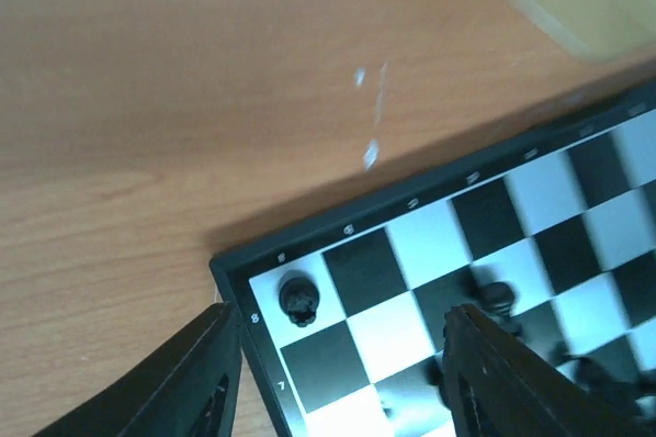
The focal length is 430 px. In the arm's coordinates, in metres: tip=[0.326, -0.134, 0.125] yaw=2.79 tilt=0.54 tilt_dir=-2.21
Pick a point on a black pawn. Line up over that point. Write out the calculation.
Black pawn: pixel (298, 293)
Where the gripper would land: (308, 272)
Error right in the image ≈ -0.004 m
Error up in the image ≈ -0.009 m
Image right, in the arm's axes = (cos(yaw), sin(yaw)) = (cos(2.79), sin(2.79)) = (-0.939, 0.344)
Image up, in the arm's axes = (-sin(yaw), cos(yaw)) = (-0.344, -0.939)
Move = error right × image right + error up × image up = -0.004 × (-0.939, 0.344) + (-0.009) × (-0.344, -0.939) = (0.007, 0.007) m
New position = tip + move = (0.326, -0.134) + (0.007, 0.007) = (0.333, -0.127) m
Length of the move = √(0.007² + 0.007²) = 0.010 m
Already lined up (within 0.02 m)? 0.010 < 0.02, so yes
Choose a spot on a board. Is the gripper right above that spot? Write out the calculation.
Board: pixel (572, 212)
Where the gripper would land: (308, 272)
Error right in the image ≈ 0.127 m
Error up in the image ≈ 0.024 m
Image right, in the arm's axes = (cos(yaw), sin(yaw)) = (cos(2.79), sin(2.79)) = (-0.939, 0.344)
Image up, in the arm's axes = (-sin(yaw), cos(yaw)) = (-0.344, -0.939)
Move = error right × image right + error up × image up = 0.127 × (-0.939, 0.344) + 0.024 × (-0.344, -0.939) = (-0.128, 0.021) m
New position = tip + move = (0.326, -0.134) + (-0.128, 0.021) = (0.198, -0.113) m
Length of the move = √((-0.128)² + 0.021²) = 0.130 m
Lined up (within 0.02 m)? 0.130 ≥ 0.02, so no
